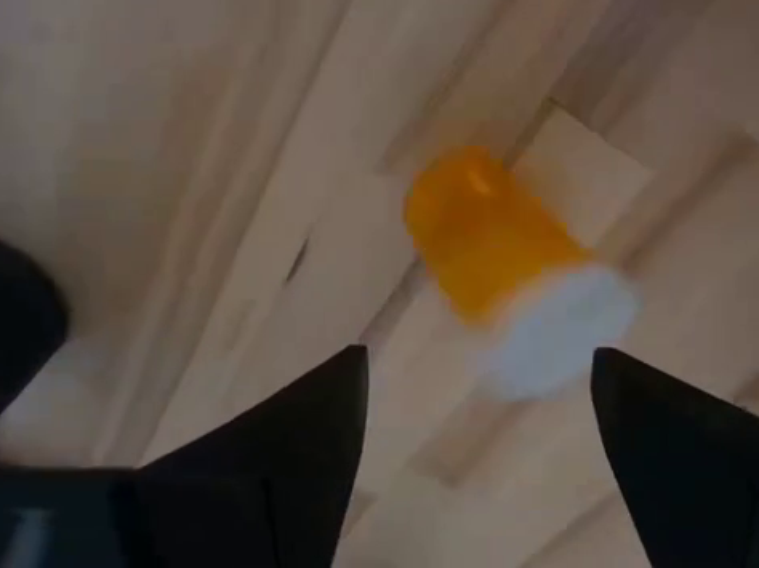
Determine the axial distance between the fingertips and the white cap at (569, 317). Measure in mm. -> 29 millimeters ahead.
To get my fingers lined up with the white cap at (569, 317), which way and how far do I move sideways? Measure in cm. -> 2.3 centimeters right, roughly.
